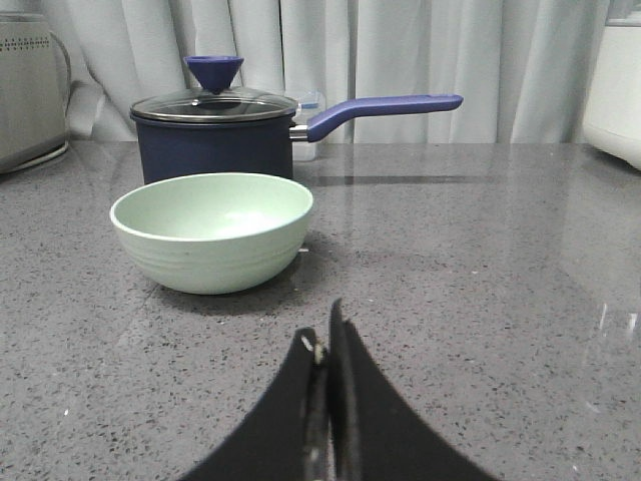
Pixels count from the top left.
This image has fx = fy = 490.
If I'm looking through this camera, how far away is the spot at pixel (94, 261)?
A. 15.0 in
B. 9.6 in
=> A.
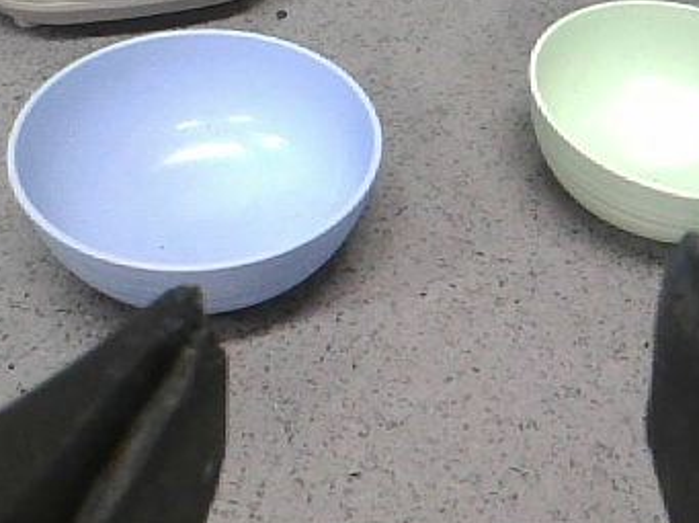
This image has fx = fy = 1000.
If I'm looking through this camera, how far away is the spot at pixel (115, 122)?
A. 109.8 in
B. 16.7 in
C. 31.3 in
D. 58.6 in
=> B.
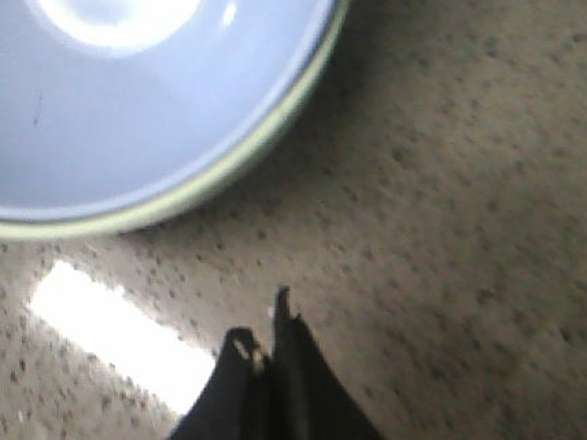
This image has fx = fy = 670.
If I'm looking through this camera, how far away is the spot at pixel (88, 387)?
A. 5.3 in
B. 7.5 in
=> B.
